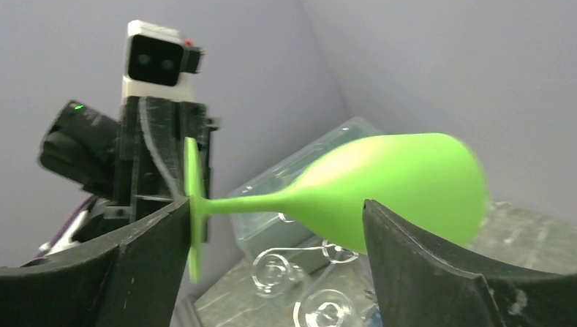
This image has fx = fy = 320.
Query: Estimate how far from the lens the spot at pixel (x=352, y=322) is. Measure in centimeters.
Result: 32cm
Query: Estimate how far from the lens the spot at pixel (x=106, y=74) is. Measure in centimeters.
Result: 65cm
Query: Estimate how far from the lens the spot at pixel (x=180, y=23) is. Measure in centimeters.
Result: 70cm
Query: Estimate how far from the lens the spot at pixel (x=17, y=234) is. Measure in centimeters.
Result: 66cm
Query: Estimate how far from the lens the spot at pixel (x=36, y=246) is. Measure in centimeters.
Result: 68cm
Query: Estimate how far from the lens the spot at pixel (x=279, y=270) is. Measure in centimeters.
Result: 40cm
